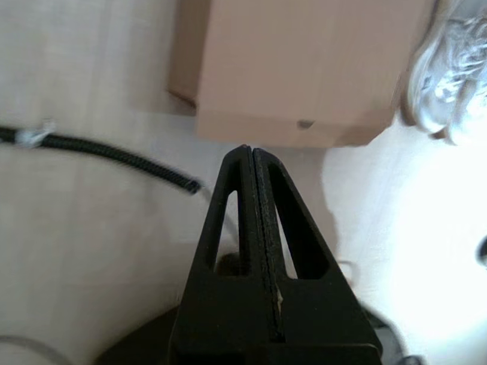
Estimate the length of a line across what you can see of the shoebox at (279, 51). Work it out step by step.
Physical span ≈ 34.8 cm
Endpoints: (172, 51), (412, 51)
Span in the image = 412 − 172 = 240 px
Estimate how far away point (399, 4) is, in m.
0.52
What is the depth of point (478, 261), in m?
1.07
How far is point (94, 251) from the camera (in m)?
0.60
